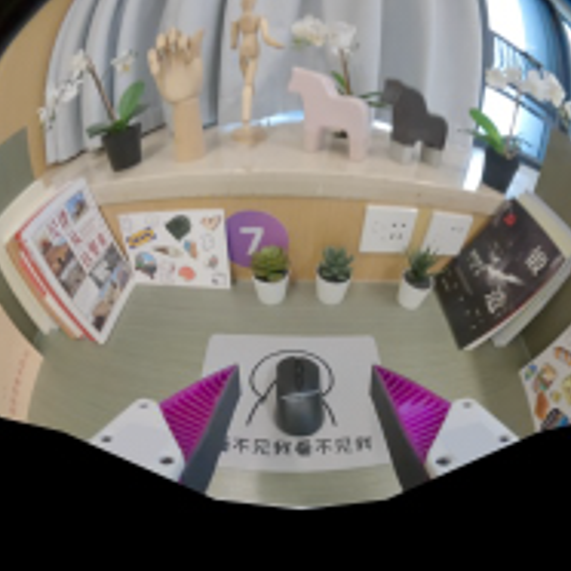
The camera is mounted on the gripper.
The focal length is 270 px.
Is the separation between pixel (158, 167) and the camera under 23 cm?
No.

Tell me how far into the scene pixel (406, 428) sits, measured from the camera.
8.8 cm.

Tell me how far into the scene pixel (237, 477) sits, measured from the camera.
25.8 cm.

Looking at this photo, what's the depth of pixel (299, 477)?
25.9 cm.

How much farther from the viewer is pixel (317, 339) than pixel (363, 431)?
10.6 cm.

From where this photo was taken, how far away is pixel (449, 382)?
33.6 cm.

